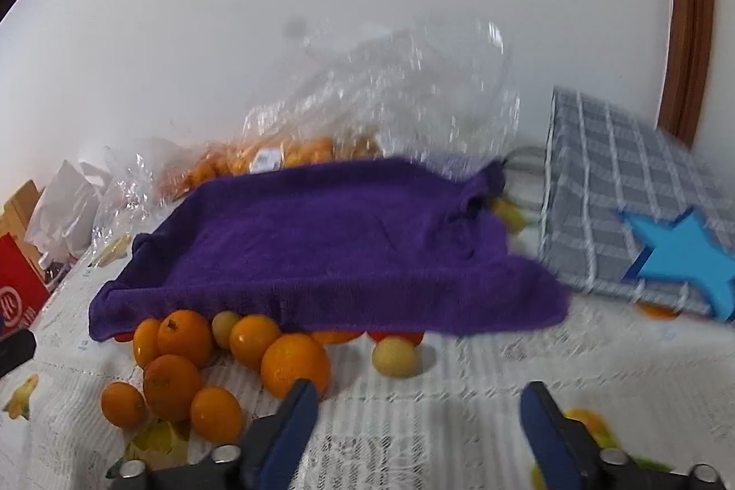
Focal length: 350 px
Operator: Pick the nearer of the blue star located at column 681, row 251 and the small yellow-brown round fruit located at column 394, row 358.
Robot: The small yellow-brown round fruit.
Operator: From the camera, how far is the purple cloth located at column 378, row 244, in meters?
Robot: ~0.285 meters.
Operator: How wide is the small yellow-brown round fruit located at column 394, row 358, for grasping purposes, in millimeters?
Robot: ~26 millimeters.
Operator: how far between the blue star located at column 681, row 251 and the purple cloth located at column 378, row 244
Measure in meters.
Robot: ~0.267 meters.
